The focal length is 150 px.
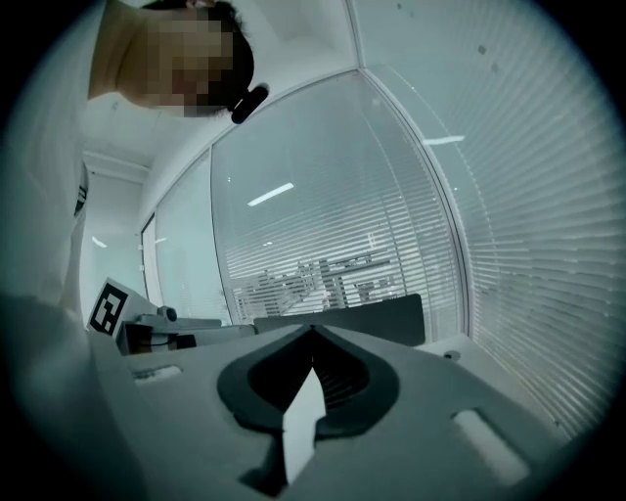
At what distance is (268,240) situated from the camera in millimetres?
724

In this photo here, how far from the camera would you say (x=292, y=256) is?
0.68 metres

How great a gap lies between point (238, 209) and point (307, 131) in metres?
0.58

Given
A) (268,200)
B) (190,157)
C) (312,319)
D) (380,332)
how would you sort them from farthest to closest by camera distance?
(190,157), (268,200), (312,319), (380,332)

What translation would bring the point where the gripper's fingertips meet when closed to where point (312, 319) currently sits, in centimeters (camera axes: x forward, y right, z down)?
(50.8, 0.4, 25.5)

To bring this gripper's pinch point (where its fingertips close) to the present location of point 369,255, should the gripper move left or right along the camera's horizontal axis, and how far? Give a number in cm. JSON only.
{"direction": "right", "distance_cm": 23.6}

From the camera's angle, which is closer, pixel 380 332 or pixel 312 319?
pixel 380 332

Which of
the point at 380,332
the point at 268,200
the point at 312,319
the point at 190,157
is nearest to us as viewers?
the point at 380,332

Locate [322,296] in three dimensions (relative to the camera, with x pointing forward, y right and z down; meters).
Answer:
(0.640, 0.041, 0.211)

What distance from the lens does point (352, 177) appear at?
60.0cm

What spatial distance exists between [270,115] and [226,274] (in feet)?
3.46

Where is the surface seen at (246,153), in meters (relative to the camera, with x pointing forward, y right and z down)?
(0.789, -0.417, -0.609)

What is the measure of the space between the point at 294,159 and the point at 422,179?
0.61 meters

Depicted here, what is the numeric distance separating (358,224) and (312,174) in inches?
12.72

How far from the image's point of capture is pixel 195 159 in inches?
37.66

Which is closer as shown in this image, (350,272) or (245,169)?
(350,272)

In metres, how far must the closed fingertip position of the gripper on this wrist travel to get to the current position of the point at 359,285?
0.53

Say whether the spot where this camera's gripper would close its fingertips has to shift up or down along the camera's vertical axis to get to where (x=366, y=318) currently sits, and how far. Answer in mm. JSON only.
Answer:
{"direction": "down", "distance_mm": 221}

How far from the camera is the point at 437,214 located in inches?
19.20

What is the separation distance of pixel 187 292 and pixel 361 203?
1413 mm

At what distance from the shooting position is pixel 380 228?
566mm

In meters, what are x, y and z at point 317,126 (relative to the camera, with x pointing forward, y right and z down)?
(0.652, 0.022, -0.653)

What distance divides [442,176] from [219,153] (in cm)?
136.2

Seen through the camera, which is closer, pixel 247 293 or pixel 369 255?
pixel 369 255

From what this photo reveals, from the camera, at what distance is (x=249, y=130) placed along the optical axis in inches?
31.23

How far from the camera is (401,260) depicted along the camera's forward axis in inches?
21.28

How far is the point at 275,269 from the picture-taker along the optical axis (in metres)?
0.71
